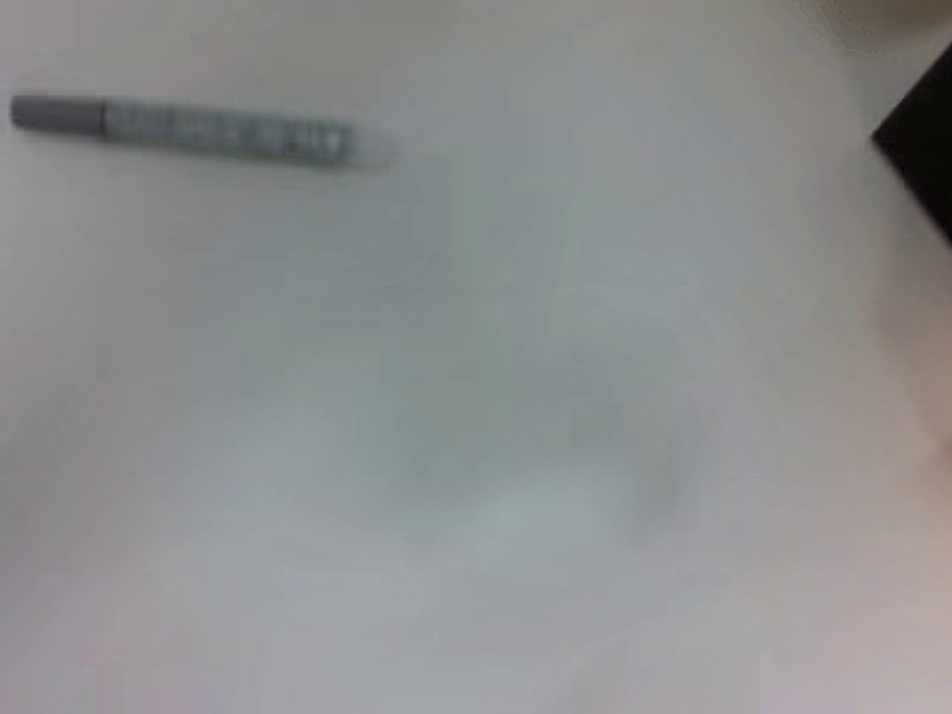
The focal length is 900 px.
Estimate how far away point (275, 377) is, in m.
0.294
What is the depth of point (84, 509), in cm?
28.5
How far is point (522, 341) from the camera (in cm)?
29.5
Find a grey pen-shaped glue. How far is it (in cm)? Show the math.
Location: (332, 145)
Edges: (11, 108), (391, 151)
Apparent span = √((391 - 11)² + (151 - 108)²) = 382 px
Real span ≈ 12.8 cm
Distance from the camera = focal length × real span / apparent span = 900 × 12.8 / 382 = 30.2 cm
